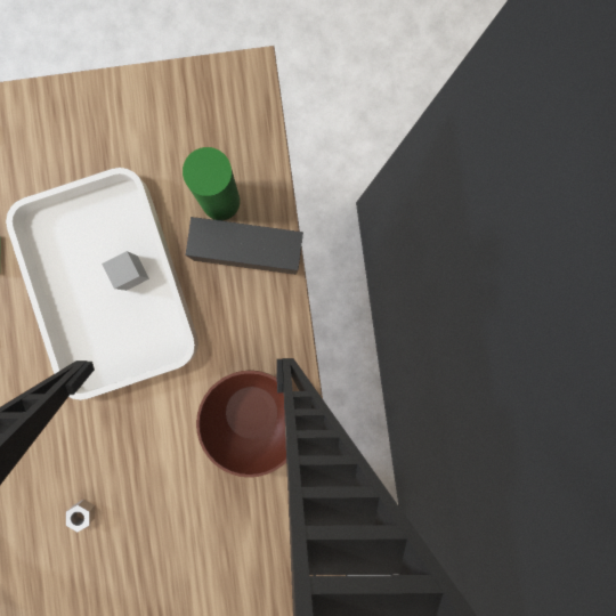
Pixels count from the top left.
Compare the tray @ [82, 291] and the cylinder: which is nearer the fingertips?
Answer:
It's the cylinder that's closer.
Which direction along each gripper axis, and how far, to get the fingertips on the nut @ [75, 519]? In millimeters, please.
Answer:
It's 193 mm left, 311 mm down and 153 mm forward.
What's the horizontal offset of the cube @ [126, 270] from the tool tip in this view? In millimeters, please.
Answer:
Around 126 mm left.
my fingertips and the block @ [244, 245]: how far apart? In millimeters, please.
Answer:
Estimated at 252 mm.
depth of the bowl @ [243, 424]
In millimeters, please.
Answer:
That's 400 mm.
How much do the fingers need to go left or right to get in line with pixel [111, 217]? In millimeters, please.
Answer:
I'd say 157 mm left.
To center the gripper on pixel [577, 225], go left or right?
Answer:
Right, as far as I can tell.
